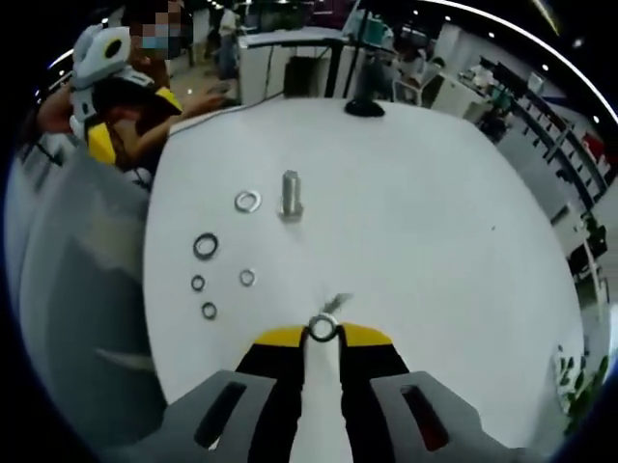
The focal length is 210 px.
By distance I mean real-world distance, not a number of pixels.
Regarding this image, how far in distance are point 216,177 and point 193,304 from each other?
0.630 feet

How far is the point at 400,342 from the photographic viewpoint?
0.629 ft

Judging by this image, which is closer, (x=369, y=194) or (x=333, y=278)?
(x=333, y=278)

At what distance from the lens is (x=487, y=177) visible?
411 millimetres

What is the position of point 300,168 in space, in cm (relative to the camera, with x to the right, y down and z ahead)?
(-2.4, -10.5, 30.8)

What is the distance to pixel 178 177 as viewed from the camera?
27.4 cm

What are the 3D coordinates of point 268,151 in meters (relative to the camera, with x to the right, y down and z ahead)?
(-0.080, -0.143, 0.322)

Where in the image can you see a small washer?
(321, 327)

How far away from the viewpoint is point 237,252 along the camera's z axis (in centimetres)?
22.5

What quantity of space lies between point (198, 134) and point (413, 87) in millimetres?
2001

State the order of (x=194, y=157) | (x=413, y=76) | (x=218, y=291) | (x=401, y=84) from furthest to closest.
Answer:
(x=401, y=84) > (x=413, y=76) > (x=194, y=157) > (x=218, y=291)

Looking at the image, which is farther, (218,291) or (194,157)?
(194,157)

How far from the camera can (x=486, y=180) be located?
1.312 ft

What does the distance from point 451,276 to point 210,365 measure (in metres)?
0.319

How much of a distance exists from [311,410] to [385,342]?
5.75 inches

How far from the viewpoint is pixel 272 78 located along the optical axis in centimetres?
149.7

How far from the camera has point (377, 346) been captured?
0.077 metres

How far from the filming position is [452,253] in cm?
26.1
